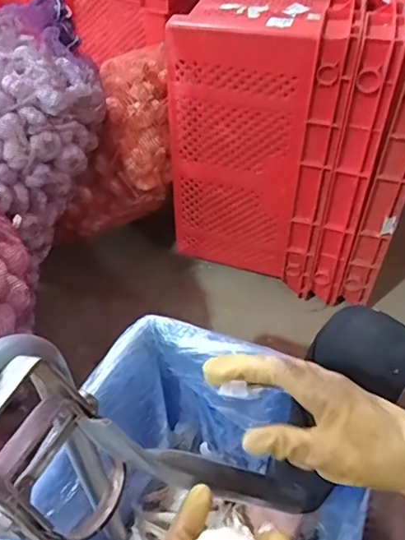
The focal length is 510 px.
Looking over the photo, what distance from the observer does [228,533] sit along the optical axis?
1.014 ft

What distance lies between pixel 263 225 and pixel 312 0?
461mm

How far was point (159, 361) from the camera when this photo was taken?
30.27 inches

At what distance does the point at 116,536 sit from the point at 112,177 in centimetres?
66.7

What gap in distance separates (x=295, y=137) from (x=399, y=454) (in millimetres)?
673

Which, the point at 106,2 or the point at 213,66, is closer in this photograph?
the point at 213,66

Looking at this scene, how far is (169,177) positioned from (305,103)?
1.130 ft

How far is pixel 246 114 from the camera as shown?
35.36 inches

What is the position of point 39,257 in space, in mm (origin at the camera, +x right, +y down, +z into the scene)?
(-314, -25, 996)

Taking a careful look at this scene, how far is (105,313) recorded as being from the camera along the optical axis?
3.709 ft

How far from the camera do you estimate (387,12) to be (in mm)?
793

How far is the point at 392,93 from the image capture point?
2.588ft

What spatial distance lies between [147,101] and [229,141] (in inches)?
7.65

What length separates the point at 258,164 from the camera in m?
0.96

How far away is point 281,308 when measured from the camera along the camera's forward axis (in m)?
1.19

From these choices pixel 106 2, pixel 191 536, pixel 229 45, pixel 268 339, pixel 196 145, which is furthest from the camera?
pixel 106 2

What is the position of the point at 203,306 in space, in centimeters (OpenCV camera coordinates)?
(0.4, 8.6, 119.1)

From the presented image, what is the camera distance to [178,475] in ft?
1.13

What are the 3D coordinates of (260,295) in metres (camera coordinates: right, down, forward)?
(0.137, 0.060, 1.199)

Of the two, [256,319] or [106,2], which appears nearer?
[256,319]

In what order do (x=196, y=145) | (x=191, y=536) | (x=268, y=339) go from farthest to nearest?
(x=268, y=339) → (x=196, y=145) → (x=191, y=536)

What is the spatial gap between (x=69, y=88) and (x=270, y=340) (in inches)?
25.12

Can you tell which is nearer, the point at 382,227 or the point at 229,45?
the point at 229,45
